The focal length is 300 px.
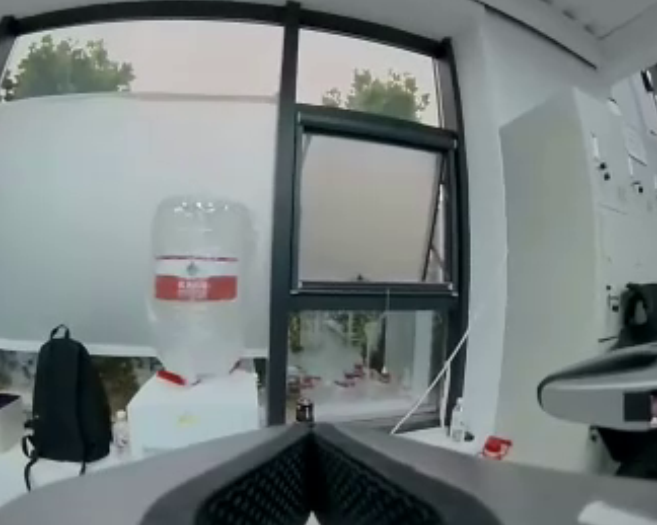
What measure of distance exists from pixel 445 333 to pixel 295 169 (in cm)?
113.9

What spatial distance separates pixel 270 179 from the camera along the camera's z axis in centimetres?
137.2

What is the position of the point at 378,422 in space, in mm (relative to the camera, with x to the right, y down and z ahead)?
(261, 822, 1446)

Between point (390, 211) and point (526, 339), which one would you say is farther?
point (390, 211)

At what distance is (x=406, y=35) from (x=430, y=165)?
2.719 feet

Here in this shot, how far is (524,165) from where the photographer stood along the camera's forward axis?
115.4 centimetres

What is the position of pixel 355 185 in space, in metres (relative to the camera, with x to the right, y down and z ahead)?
(0.139, -0.391, 1.525)

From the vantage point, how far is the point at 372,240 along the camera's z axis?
1.563 metres

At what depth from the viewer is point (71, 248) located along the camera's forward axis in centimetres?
113.2

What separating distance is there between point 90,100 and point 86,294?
96.2cm

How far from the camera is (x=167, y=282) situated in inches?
25.12

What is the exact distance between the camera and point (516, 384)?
111.7 cm

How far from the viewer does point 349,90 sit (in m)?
1.538

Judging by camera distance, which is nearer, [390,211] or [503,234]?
[503,234]

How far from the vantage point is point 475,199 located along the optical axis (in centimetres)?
145.9

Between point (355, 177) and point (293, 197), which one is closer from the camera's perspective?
point (293, 197)

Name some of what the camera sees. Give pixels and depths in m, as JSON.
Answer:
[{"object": "dispenser", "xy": [195, 408], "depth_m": 0.595}]

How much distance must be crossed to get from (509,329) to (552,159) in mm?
713
